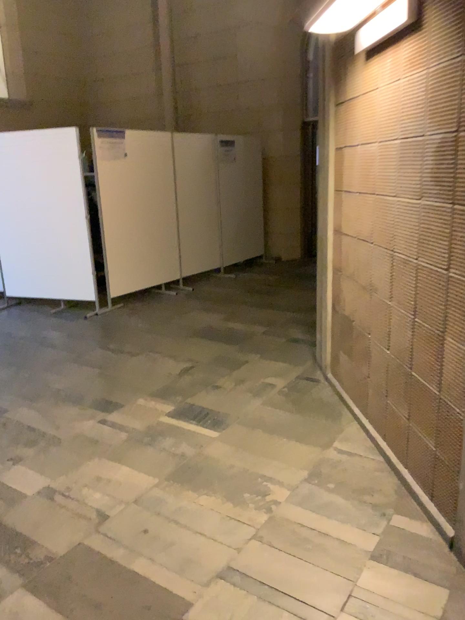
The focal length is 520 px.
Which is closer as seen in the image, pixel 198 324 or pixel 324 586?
pixel 324 586

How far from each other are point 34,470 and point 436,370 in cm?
199

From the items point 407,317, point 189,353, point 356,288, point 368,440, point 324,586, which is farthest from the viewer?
point 189,353

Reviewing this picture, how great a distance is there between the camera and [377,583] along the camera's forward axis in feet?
6.12

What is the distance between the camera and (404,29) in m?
2.20

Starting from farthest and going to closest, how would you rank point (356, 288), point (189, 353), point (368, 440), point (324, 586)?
point (189, 353)
point (356, 288)
point (368, 440)
point (324, 586)

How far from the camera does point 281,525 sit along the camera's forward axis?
7.13ft

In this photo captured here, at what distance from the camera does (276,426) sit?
9.86 ft

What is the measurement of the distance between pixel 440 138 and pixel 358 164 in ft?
3.07

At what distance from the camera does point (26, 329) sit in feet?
16.2

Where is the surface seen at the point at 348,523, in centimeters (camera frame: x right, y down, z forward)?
(49, 93, 217)

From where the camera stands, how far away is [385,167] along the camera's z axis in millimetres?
2486

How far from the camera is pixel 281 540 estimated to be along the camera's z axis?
209 centimetres

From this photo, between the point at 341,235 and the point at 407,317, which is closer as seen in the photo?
the point at 407,317

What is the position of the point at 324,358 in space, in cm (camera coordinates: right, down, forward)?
(67, 40, 369)

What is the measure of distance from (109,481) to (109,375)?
137cm

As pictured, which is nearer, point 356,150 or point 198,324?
point 356,150

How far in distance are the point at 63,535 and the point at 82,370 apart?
1.85 m

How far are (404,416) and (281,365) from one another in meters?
1.51

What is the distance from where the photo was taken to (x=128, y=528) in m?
2.19

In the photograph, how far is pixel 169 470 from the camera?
2.60 metres

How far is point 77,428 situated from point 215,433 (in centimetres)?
82

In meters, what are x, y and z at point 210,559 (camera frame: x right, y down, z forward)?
(-0.08, 0.99, 2.00)
